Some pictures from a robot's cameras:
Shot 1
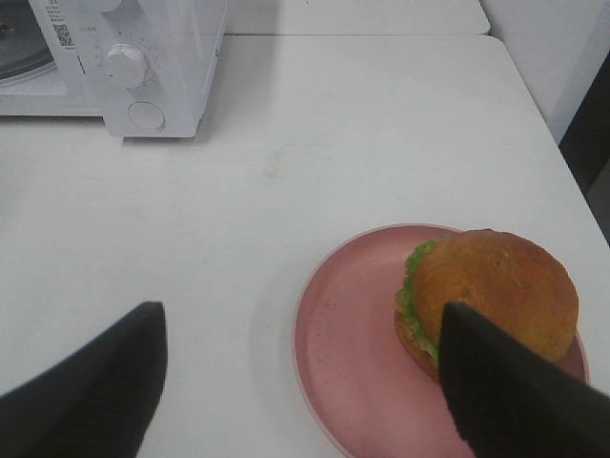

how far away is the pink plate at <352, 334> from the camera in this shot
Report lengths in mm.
374 millimeters
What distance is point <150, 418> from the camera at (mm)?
109 millimeters
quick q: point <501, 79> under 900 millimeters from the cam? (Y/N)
Y
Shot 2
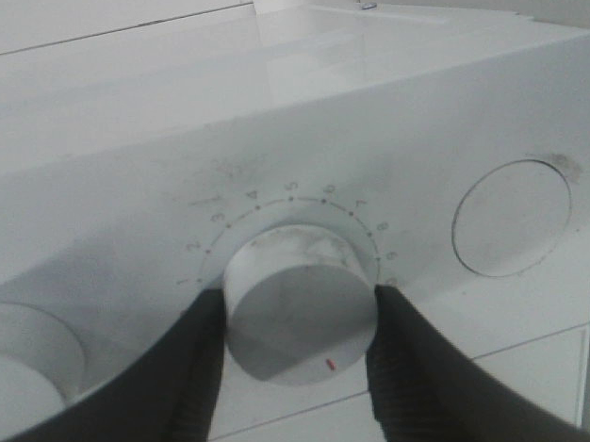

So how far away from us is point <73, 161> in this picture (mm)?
102 millimeters
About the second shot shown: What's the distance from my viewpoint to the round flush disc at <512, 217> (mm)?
130 millimeters
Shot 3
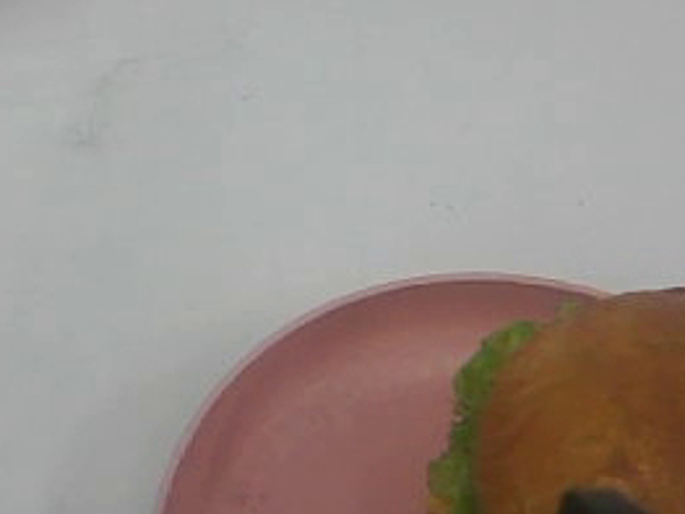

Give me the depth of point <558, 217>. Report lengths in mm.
490 millimeters
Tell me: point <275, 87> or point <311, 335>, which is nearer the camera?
point <311, 335>
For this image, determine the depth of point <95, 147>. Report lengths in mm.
492 millimeters
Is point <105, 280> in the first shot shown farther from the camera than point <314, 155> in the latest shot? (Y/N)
N
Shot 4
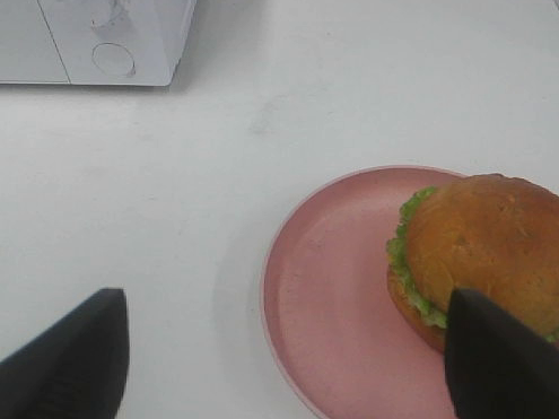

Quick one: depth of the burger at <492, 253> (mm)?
305 millimeters
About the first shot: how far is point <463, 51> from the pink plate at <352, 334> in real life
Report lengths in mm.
465 millimeters
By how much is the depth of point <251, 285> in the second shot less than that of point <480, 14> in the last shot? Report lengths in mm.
508 millimeters
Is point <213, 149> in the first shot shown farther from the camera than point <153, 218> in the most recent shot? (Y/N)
Y
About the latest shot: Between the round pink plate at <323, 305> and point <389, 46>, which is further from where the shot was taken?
point <389, 46>
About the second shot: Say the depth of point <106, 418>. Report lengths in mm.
66 millimeters
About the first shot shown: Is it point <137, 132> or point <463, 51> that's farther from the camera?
point <463, 51>
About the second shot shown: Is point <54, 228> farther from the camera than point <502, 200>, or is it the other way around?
point <502, 200>
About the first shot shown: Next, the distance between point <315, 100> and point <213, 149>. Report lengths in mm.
145 millimeters
